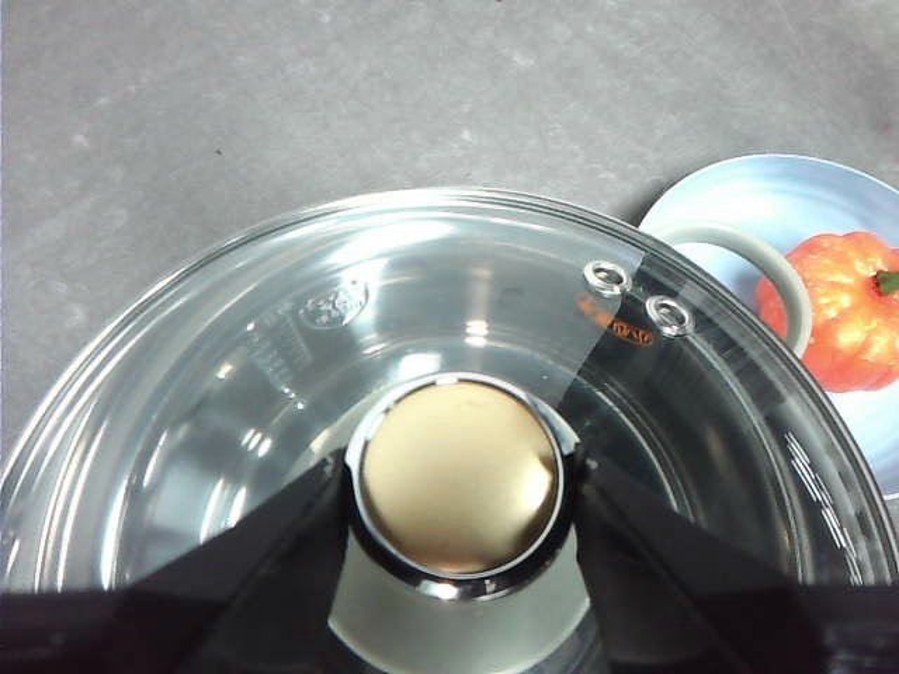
[INFO] the plate located at x=788, y=197 left-right relation to gripper: right
[INFO] left or right from the gripper to the lid located at x=323, y=323: left
[INFO] Cam view up-or-down from the gripper's centerline for the plate located at x=788, y=197: up
